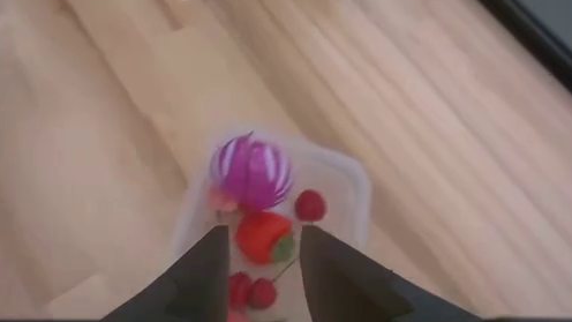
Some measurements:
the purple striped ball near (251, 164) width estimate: 2.1 in
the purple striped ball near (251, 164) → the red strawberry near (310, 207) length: 3.4 in
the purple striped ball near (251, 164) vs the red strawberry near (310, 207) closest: the purple striped ball
